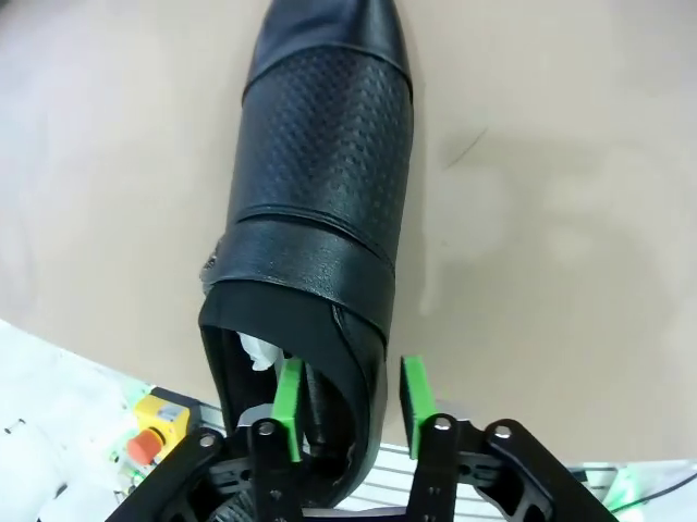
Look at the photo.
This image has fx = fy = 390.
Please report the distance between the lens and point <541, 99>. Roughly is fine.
In this image, the depth of point <541, 99> is roughly 0.16 meters.

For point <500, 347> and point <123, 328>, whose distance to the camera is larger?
Of point <500, 347> and point <123, 328>, the one with the larger depth is point <123, 328>.

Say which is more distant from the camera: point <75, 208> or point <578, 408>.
Of point <75, 208> and point <578, 408>, the one sitting further away is point <75, 208>.

